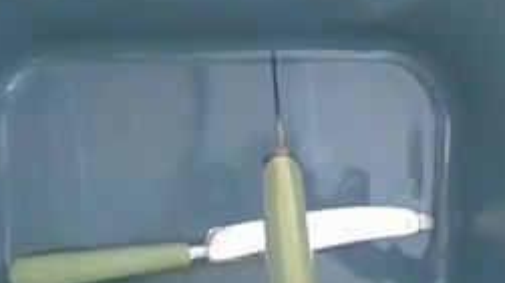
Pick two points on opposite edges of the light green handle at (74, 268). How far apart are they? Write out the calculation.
Real size ~ 9.3 cm
Edges: (8, 277), (190, 255)
Size in the image = sqrt((190 - 8)**2 + (277 - 255)**2) = 183 px
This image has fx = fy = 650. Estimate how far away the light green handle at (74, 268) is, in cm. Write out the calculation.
Depth = focal length * real size / size in the image = 650 * 9.3 / 183 = 33.0 cm
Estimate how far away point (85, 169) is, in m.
0.331
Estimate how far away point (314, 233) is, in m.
0.318
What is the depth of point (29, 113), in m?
0.331
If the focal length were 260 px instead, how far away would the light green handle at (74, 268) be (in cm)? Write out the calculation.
Depth = focal length * real size / size in the image = 260 * 9.3 / 183 = 13.2 cm
